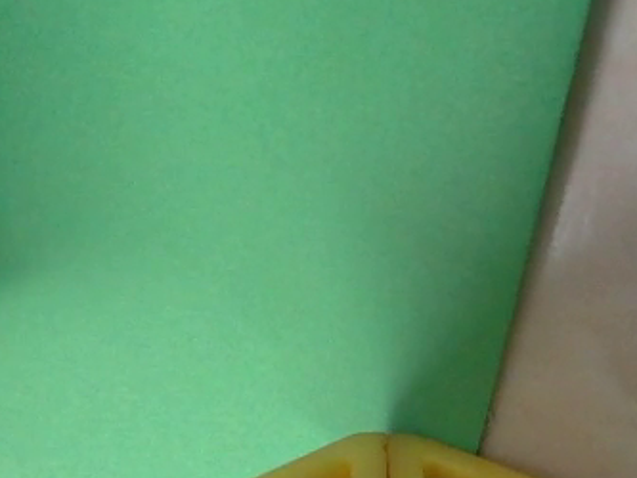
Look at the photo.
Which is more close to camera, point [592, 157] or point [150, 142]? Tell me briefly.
Point [592, 157].
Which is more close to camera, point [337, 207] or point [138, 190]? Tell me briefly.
Point [337, 207].
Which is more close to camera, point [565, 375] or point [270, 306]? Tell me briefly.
Point [565, 375].
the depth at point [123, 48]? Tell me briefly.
Somewhere near 10.0 centimetres.
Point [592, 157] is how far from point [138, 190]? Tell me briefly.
Around 6.3 centimetres, point to point.
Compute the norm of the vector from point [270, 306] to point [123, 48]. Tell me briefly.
I get 3.9 centimetres.
